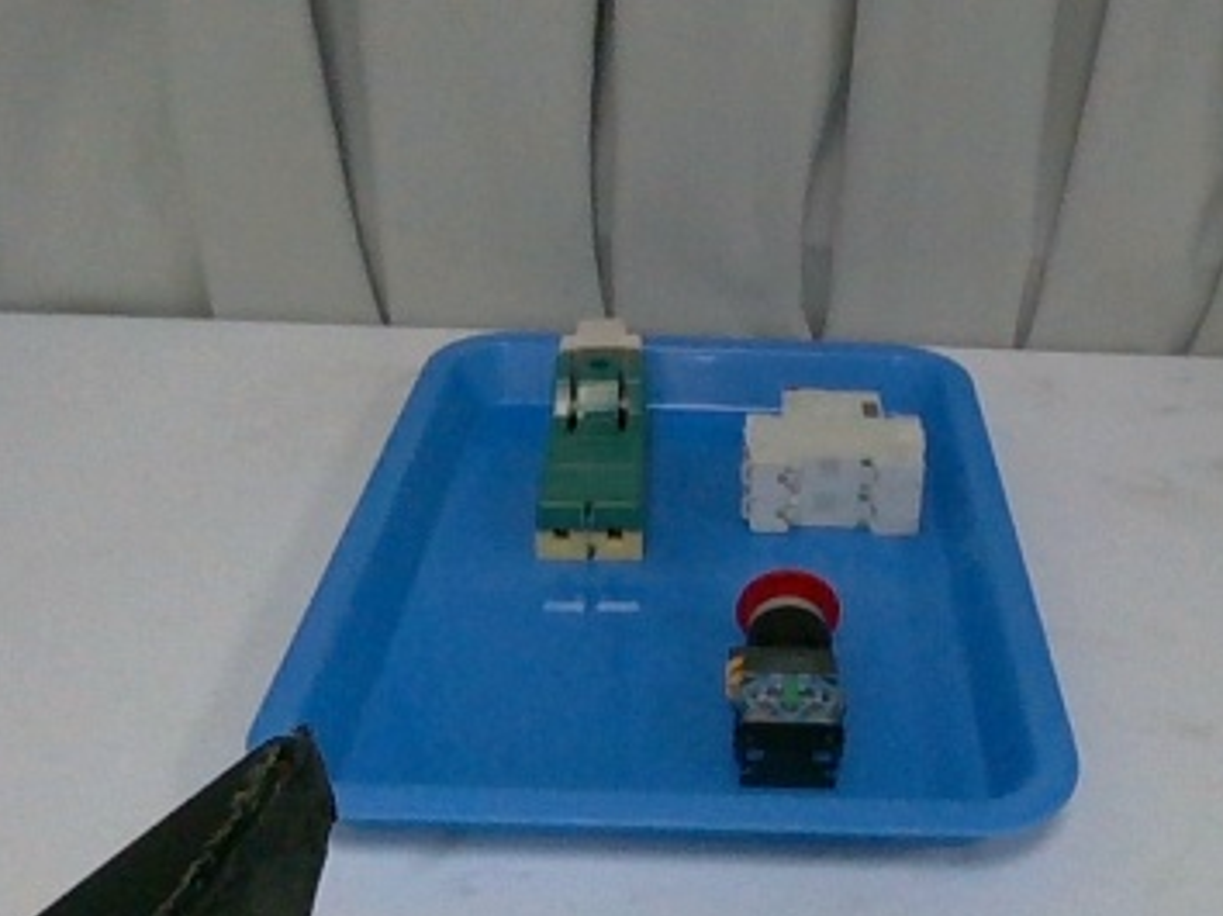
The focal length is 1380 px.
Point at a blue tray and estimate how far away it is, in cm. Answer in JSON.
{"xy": [485, 682], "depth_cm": 50.8}
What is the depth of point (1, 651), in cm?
51.6
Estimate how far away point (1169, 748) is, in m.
0.49
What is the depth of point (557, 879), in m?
0.43
